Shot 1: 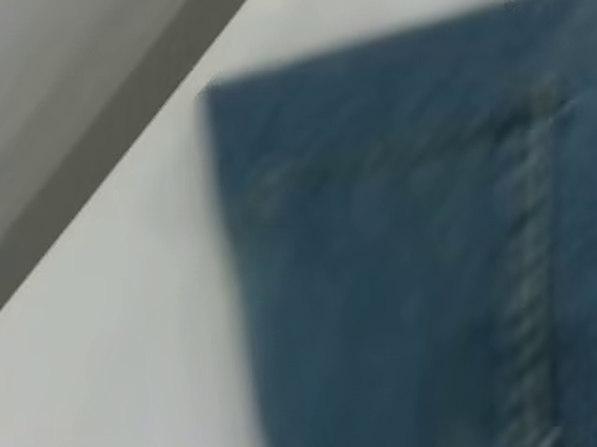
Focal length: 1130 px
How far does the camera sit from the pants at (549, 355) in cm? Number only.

31.9

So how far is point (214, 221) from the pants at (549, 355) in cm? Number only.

12.1

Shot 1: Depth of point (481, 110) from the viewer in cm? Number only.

35.2

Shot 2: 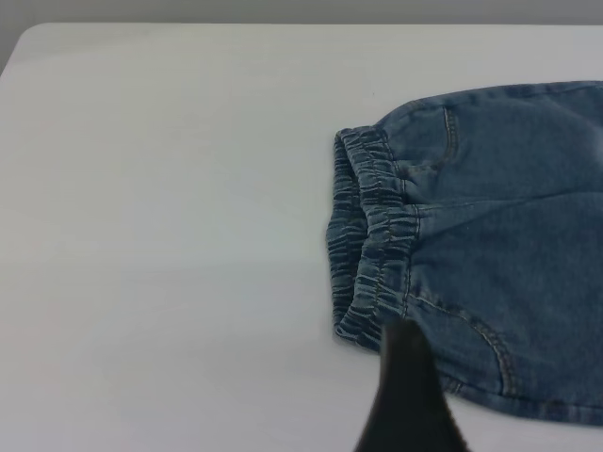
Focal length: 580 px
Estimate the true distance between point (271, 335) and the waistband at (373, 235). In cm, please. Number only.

12.4

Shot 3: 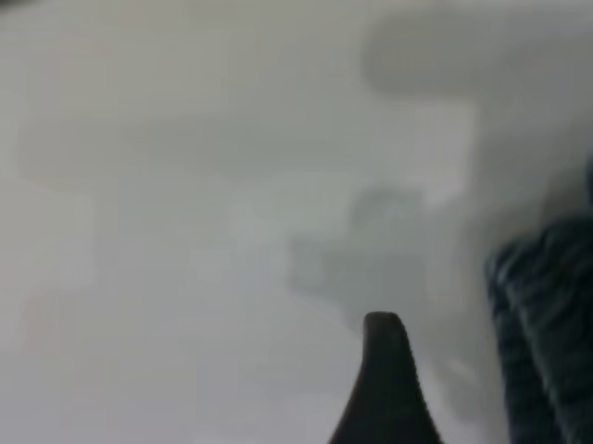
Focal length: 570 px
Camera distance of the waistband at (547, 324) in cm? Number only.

18.8

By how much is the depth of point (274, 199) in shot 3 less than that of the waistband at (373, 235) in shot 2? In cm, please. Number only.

29.2

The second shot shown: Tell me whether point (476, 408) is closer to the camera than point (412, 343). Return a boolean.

False

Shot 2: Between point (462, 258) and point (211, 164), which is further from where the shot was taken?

point (211, 164)

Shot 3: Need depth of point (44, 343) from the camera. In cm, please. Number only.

24.8

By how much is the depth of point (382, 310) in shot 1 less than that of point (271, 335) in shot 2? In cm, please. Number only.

12.0

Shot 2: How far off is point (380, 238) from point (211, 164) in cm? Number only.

19.0

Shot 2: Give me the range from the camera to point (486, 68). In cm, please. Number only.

65.5

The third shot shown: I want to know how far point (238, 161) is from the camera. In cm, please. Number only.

21.2

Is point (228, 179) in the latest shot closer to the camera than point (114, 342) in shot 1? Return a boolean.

True

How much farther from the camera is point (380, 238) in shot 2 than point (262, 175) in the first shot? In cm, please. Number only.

12.8

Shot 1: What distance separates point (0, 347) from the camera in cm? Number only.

38.3

